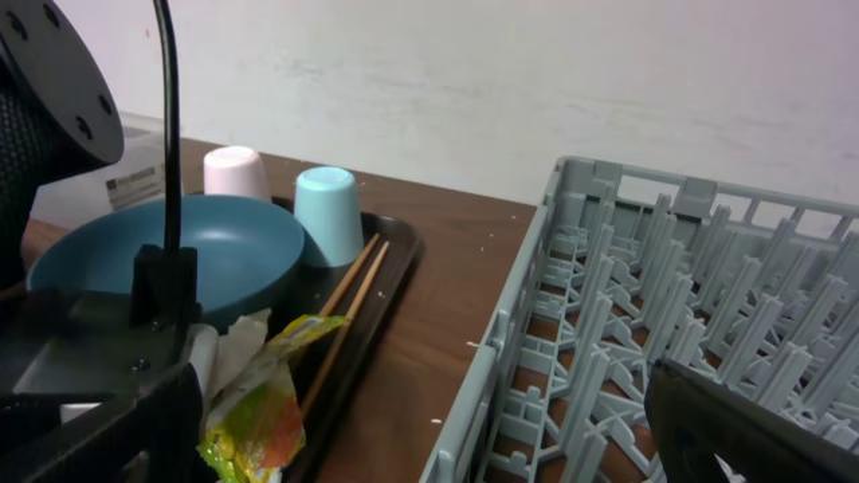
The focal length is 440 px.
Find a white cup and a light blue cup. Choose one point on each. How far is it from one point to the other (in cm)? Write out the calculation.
White cup: pixel (234, 169), depth ≈ 44.0 cm
Light blue cup: pixel (326, 192), depth ≈ 39.9 cm
Offset across the image ≈ 10.7 cm
Depth offset = 44.0 - 39.9 = 4.1 cm
Distance = √(offset across the image² + depth offset²) = √(10.7² + 4.1²) = 11.5 cm
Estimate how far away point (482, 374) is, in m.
0.201
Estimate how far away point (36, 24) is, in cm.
12.1
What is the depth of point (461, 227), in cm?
54.0
